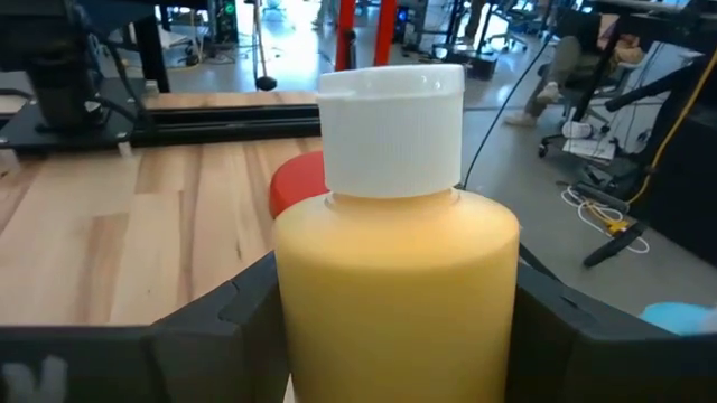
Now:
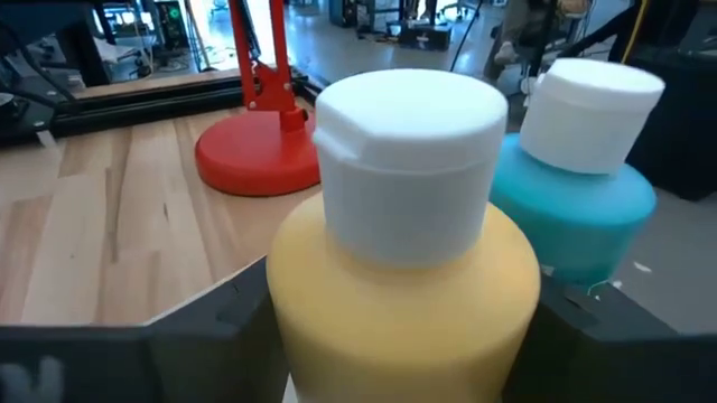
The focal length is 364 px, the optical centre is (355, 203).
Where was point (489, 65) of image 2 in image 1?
[531, 102]
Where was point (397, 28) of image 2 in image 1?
[442, 51]
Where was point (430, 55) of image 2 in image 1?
[472, 83]
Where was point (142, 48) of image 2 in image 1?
[194, 37]
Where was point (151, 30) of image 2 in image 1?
[205, 22]
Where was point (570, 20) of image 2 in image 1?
[622, 69]
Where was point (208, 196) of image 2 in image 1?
hidden
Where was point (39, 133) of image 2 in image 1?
[120, 144]
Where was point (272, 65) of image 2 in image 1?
hidden
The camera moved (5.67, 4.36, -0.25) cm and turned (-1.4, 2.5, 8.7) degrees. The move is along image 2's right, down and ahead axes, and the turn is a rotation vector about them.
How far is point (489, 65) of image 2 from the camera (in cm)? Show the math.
Match in image 1: (531, 102)
Lens distortion: small
With the camera's turn undone = (531, 102) rotated by (1.4, -2.5, -8.7) degrees = (496, 70)
Disparity in x = 496 − 489 = 7 px, too small to triangulate
Depth ≈ 293.1 cm
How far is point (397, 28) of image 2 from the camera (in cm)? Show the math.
Match in image 1: (442, 51)
Lens distortion: small
With the camera's turn undone = (442, 51) rotated by (1.4, -2.5, -8.7) degrees = (402, 31)
Disparity in x = 402 − 397 = 5 px, too small to triangulate
Depth ≈ 423.7 cm
